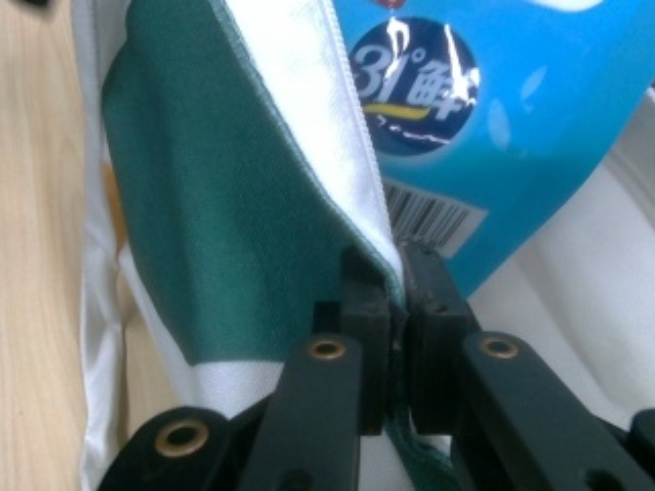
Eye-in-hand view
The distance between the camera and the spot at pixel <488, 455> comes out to 65 mm.
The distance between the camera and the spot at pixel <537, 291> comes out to 293 mm.
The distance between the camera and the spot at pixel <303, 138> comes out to 90 mm.
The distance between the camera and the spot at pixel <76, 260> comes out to 273 mm.
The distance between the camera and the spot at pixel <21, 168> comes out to 301 mm.
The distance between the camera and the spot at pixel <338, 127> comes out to 92 mm.
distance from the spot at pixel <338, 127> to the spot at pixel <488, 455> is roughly 65 mm
